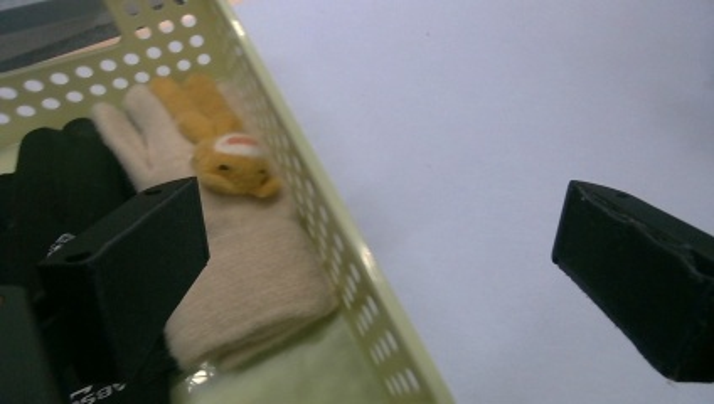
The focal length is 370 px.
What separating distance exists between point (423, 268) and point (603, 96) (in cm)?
23.0

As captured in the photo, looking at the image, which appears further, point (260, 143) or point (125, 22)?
point (125, 22)

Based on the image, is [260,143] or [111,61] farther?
[111,61]

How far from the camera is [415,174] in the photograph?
25.9 cm

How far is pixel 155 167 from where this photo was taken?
0.19 m

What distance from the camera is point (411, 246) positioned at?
0.23 meters

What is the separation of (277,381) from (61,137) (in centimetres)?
20.2

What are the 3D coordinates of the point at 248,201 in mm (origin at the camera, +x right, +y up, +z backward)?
(-58, 1, -193)

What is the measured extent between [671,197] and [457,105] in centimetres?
16.8

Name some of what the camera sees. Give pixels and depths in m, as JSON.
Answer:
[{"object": "perforated basket", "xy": [337, 244], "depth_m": 0.161}]

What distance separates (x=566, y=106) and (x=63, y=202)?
0.36 meters

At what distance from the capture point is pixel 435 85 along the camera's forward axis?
0.30 metres

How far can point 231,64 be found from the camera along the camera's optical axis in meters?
0.25

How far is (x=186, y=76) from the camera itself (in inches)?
10.84

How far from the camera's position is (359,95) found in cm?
29.3

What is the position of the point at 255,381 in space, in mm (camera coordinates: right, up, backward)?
(-52, -92, -186)

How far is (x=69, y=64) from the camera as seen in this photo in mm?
234

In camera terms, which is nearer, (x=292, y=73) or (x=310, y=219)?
(x=310, y=219)
